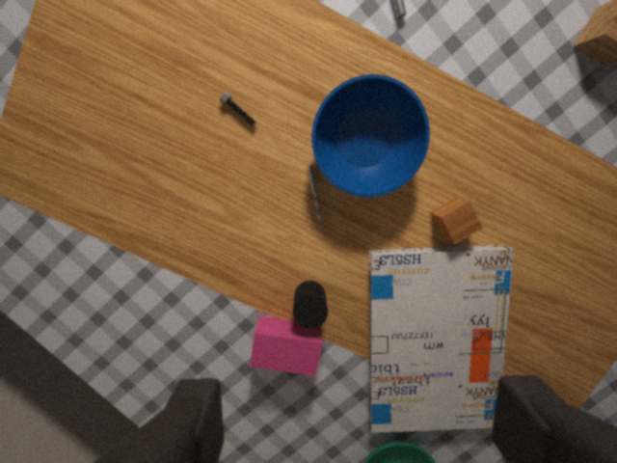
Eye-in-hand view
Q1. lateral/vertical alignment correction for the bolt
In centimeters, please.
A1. Go 7.5 cm left and 9.8 cm up.

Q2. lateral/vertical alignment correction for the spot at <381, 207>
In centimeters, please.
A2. Go 6.3 cm right and 0.5 cm up.

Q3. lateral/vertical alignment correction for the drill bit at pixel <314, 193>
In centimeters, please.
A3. Go 0.3 cm left and 2.0 cm up.

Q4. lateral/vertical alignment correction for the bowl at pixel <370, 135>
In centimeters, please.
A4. Go 4.9 cm right and 7.4 cm up.

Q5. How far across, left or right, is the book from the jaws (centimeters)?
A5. Around 12.3 cm right.

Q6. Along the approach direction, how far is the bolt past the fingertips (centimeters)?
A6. About 27.0 cm, forward only.

